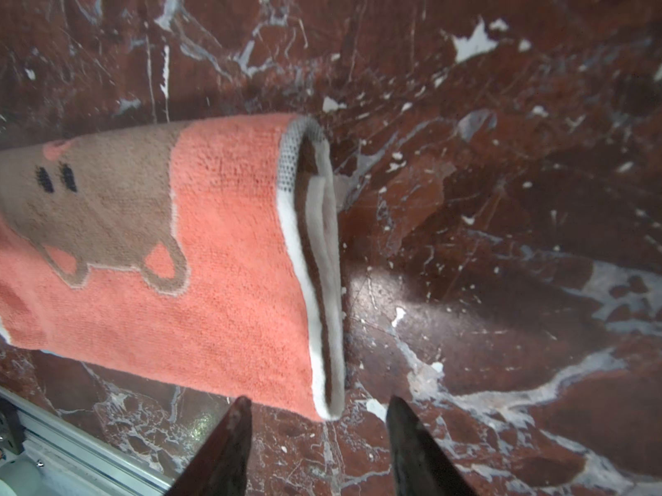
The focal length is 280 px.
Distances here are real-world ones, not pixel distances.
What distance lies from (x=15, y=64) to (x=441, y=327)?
0.847ft

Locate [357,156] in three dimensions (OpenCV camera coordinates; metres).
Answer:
(0.010, -0.035, 0.114)

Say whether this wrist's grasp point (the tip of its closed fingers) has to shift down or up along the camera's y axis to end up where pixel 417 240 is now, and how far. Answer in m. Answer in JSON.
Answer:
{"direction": "up", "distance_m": 0.054}

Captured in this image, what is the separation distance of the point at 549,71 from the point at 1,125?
0.283 metres

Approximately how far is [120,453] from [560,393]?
343 mm

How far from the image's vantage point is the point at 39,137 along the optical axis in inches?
6.20

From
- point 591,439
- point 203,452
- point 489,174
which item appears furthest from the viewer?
point 591,439

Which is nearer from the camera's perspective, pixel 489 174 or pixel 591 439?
pixel 489 174

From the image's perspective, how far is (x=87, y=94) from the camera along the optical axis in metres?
0.139

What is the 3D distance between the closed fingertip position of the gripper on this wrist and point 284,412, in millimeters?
92

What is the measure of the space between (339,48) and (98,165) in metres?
0.111

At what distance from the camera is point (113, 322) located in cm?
16.1

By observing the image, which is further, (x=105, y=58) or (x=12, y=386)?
(x=12, y=386)

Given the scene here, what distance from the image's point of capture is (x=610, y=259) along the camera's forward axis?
0.336ft

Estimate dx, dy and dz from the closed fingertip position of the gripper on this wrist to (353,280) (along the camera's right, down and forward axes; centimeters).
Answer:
(1.6, -3.7, 3.7)

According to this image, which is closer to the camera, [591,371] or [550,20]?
[550,20]

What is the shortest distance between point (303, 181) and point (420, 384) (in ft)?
0.354

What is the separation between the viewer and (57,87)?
0.143 m

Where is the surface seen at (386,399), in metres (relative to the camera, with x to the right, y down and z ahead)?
(0.028, 0.074, 0.147)

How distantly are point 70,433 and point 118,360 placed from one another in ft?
0.660

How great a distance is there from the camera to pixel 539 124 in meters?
0.096

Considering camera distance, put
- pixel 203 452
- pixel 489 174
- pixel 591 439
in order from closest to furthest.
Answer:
pixel 203 452 < pixel 489 174 < pixel 591 439

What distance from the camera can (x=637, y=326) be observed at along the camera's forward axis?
0.107 metres

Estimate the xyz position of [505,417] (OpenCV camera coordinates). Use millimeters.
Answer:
(79, 73, 132)

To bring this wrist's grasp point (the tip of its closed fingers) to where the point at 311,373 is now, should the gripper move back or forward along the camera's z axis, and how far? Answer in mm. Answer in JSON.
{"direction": "forward", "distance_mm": 24}

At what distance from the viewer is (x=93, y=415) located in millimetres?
243

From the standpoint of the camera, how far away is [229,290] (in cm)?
12.3
